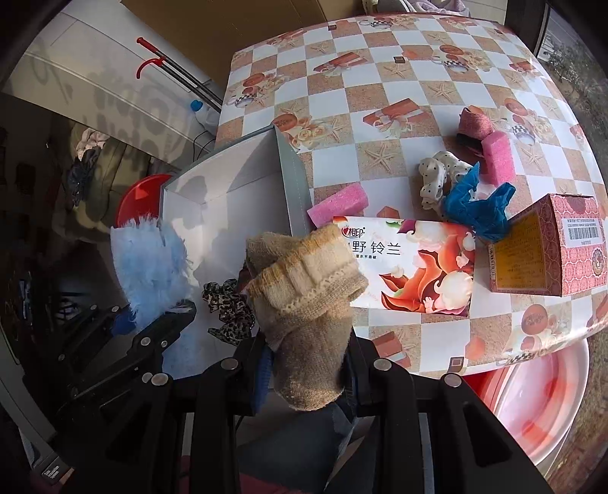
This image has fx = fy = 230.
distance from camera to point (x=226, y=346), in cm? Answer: 33.9
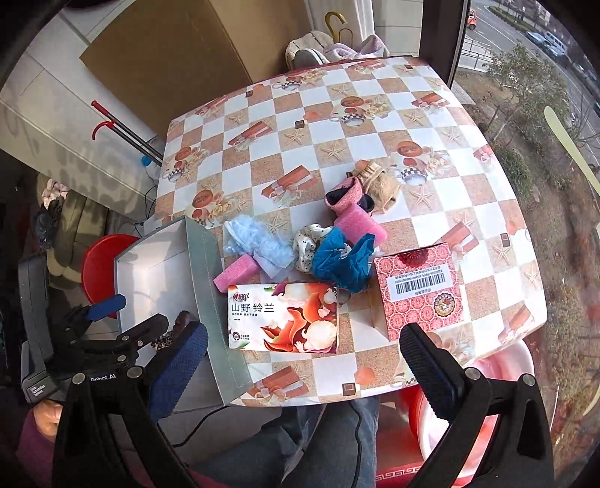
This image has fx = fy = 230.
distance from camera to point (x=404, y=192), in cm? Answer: 36.1
